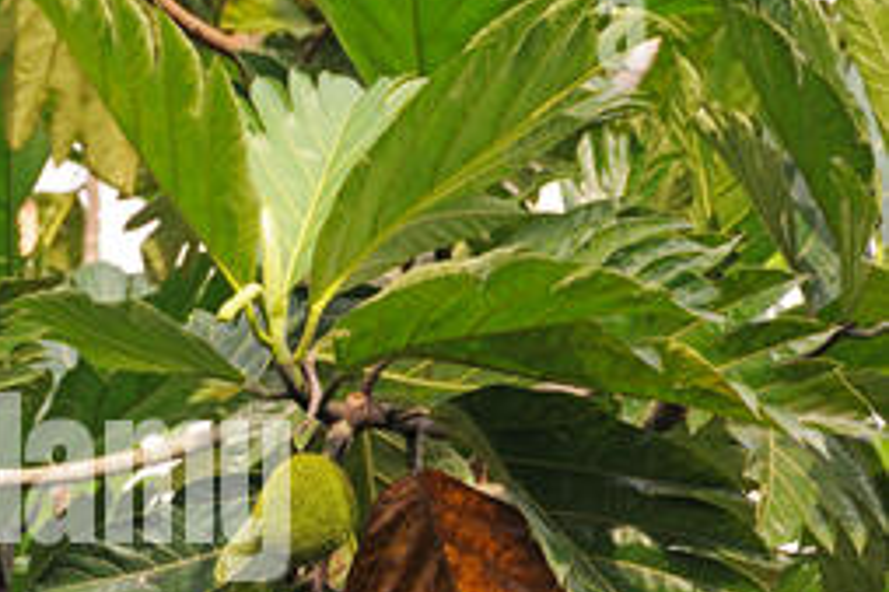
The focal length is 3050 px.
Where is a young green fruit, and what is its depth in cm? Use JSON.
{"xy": [295, 516], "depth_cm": 245.1}
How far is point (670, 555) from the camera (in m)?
2.557
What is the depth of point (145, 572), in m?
2.603
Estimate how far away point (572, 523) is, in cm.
256.3
